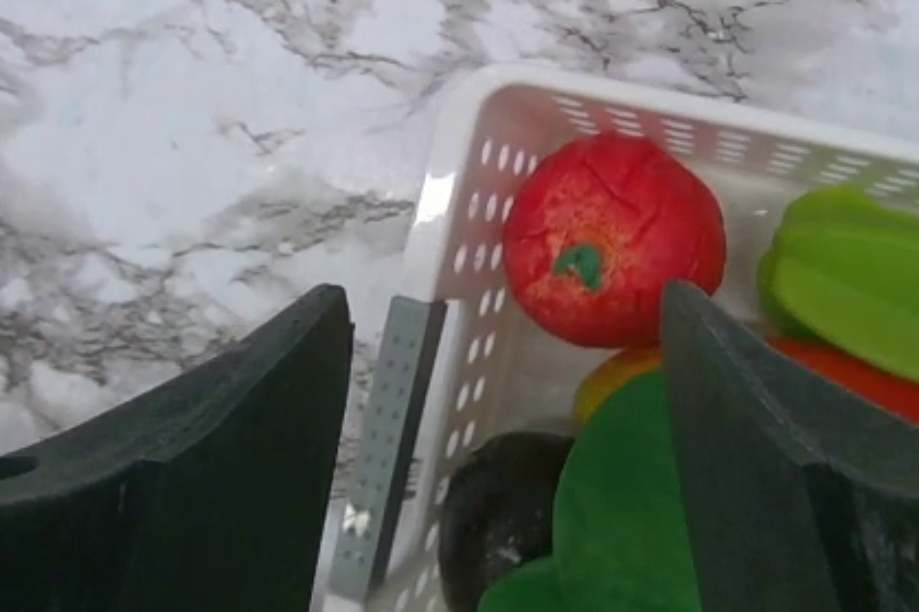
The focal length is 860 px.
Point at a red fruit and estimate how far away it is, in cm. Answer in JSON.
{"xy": [610, 220], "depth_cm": 23.1}
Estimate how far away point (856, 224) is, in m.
0.23
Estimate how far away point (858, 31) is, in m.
0.28
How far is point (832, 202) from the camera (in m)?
0.24
